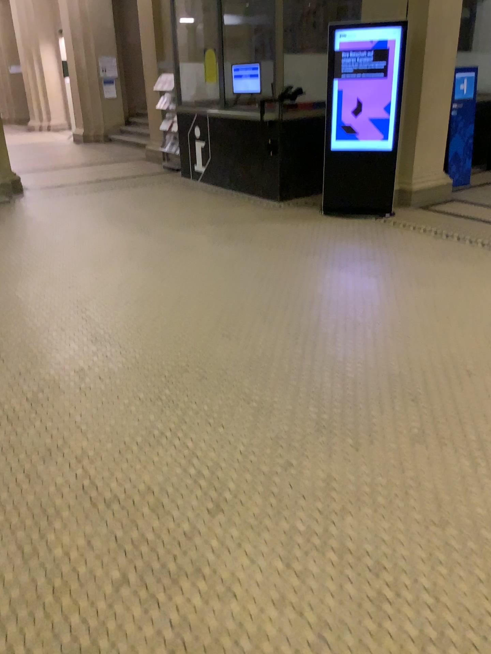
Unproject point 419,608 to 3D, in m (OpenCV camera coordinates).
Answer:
(0.50, 0.83, 1.56)

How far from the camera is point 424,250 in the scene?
15.2ft

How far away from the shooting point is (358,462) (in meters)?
2.15

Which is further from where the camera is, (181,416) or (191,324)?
(191,324)

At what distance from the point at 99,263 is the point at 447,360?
2900 mm

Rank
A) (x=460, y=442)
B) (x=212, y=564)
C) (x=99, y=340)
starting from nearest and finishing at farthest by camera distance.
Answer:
(x=212, y=564)
(x=460, y=442)
(x=99, y=340)

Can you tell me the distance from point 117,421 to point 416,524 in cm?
133

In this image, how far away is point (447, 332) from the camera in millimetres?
3180

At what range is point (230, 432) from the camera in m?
2.36

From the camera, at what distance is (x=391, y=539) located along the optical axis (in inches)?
70.8

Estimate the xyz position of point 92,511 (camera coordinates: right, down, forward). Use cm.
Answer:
(-55, 69, 195)

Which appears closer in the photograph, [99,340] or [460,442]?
[460,442]

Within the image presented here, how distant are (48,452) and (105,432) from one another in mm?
243

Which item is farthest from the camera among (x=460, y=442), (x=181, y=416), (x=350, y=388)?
(x=350, y=388)

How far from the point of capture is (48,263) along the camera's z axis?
15.0 feet

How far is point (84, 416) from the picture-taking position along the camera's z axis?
249 cm

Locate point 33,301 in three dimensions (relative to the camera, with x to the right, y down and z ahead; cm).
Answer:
(-148, -13, 381)

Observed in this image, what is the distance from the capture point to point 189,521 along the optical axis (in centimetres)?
189

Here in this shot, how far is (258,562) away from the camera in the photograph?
173cm

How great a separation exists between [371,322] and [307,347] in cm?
53

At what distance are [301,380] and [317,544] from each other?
1.04 m

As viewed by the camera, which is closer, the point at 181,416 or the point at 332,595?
the point at 332,595

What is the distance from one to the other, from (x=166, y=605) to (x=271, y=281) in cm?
274
